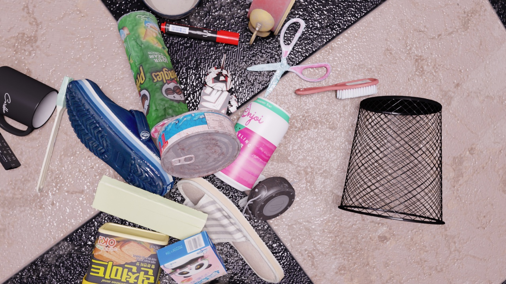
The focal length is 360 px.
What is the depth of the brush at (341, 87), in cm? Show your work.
Opposite edges: (296, 94), (378, 81)
True span across the line of sight: about 16.7 cm
Apparent span = sqrt((378 - 296)^2 + (94 - 81)^2) = 83 px
Depth = focal length * true span / apparent span = 360 * 16.7 / 83 = 72.4 cm
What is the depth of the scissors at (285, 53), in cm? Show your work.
Opposite edges: (265, 97), (323, 63)
True span across the line of sight: about 13.4 cm
Apparent span = sqrt((323 - 265)^2 + (97 - 63)^2) = 67 px
Depth = focal length * true span / apparent span = 360 * 13.4 / 67 = 72.0 cm
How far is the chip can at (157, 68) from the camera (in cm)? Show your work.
Opposite edges: (133, 12), (169, 120)
True span across the line of sight: about 19.5 cm
Apparent span = sqrt((169 - 133)^2 + (120 - 12)^2) = 114 px
Depth = focal length * true span / apparent span = 360 * 19.5 / 114 = 61.6 cm
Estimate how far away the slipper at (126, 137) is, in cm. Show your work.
Opposite edges: (66, 89), (173, 180)
True span across the line of sight: about 25.1 cm
Apparent span = sqrt((173 - 66)^2 + (180 - 89)^2) = 140 px
Depth = focal length * true span / apparent span = 360 * 25.1 / 140 = 64.5 cm
